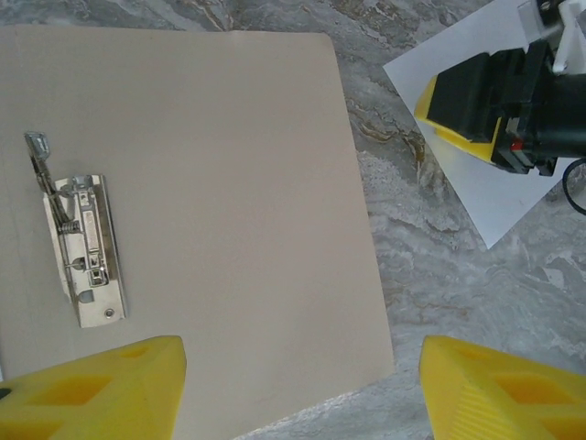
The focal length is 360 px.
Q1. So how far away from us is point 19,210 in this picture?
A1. Around 22.9 cm.

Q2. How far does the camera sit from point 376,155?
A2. Around 32.6 cm.

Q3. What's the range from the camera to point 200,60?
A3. Around 27.8 cm.

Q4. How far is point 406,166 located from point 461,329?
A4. Around 16.5 cm.

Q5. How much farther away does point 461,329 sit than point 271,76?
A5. Around 4.7 cm.

